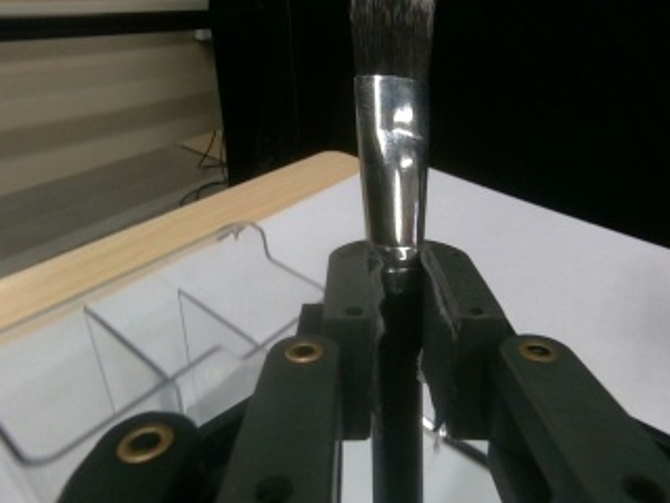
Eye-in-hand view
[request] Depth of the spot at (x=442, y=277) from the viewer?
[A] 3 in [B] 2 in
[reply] A
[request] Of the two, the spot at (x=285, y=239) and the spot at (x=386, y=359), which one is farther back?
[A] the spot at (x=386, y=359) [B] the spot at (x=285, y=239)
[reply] B
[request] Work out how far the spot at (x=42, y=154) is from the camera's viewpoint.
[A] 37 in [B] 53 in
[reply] B
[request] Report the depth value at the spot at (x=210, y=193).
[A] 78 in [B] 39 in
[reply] A
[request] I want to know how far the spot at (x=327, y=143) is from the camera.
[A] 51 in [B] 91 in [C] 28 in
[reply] A
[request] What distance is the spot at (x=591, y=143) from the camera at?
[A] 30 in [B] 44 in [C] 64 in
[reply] A
